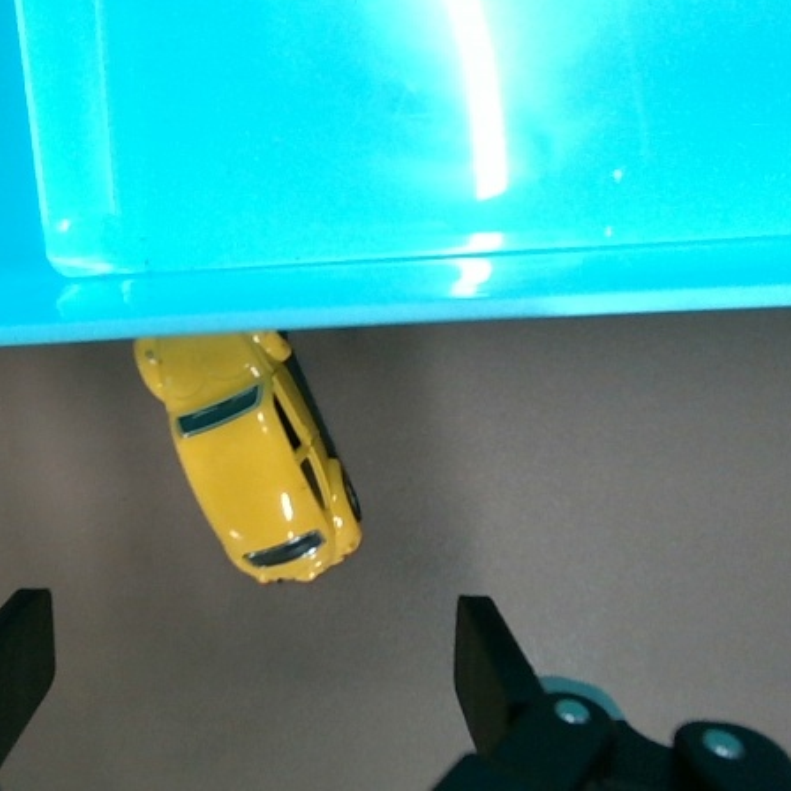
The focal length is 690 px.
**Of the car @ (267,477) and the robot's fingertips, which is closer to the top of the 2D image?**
The car @ (267,477).

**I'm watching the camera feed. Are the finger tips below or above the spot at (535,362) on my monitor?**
Below.

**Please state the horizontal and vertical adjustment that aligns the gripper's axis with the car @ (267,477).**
Right 0.1 centimetres and up 2.6 centimetres.

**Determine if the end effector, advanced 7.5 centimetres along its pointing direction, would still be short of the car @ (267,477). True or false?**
False.

